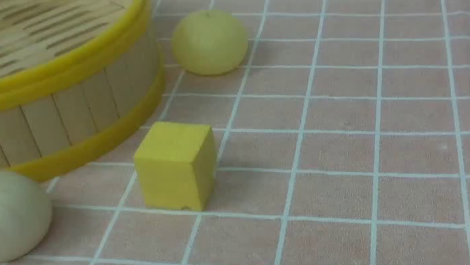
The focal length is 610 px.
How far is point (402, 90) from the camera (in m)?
0.417
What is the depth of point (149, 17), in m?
0.404
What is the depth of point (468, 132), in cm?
37.6
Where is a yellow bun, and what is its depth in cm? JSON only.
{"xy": [209, 42], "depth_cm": 42.8}
